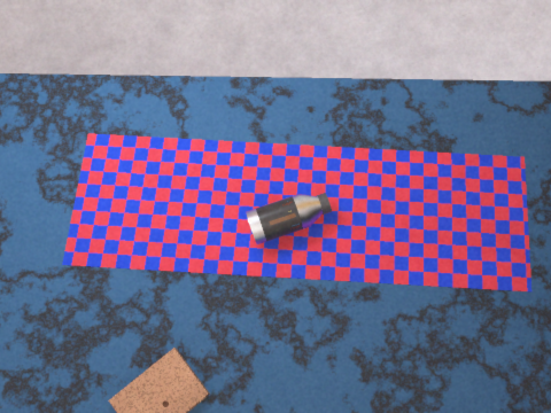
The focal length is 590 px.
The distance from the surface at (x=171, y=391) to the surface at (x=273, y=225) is 26.3 centimeters.
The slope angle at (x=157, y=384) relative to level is 0 degrees.
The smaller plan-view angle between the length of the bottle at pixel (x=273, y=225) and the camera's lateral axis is 18 degrees.
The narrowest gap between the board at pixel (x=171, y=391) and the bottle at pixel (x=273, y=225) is 18.1 centimeters.
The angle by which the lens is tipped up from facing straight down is 19 degrees.
